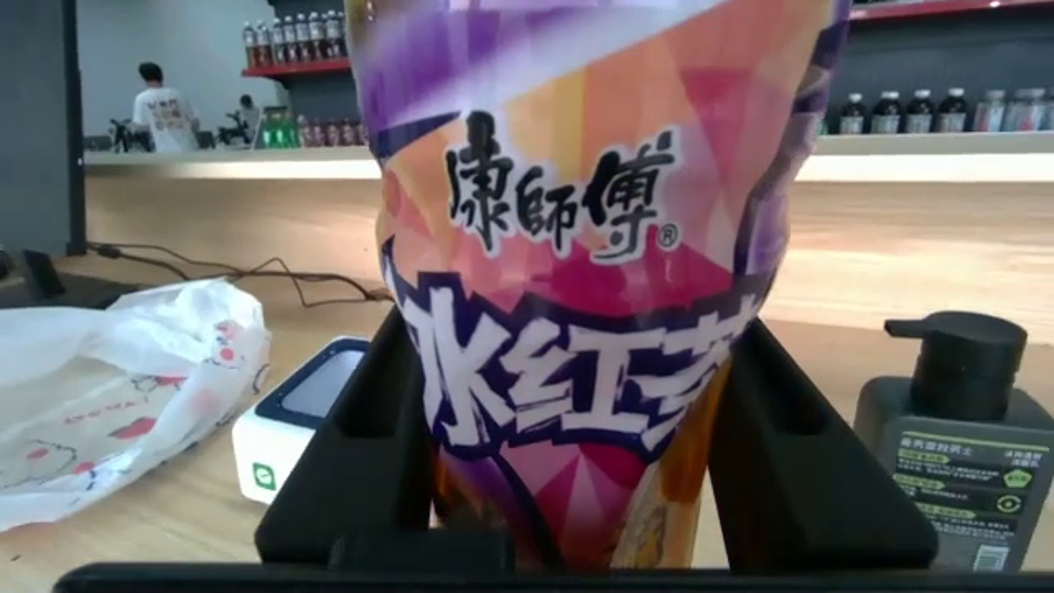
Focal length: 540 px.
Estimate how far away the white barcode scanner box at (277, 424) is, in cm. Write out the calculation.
Real size ≈ 10.4 cm
Endpoints: (239, 486), (326, 345)
Apparent size = √((326 − 239)² + (486 − 345)²) = 166 px
Distance = focal length × real size ÷ apparent size = 540 × 10.4 ÷ 166 = 33.8 cm
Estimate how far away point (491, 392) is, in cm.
7.3
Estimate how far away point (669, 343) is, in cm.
6.9
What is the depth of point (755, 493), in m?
0.08
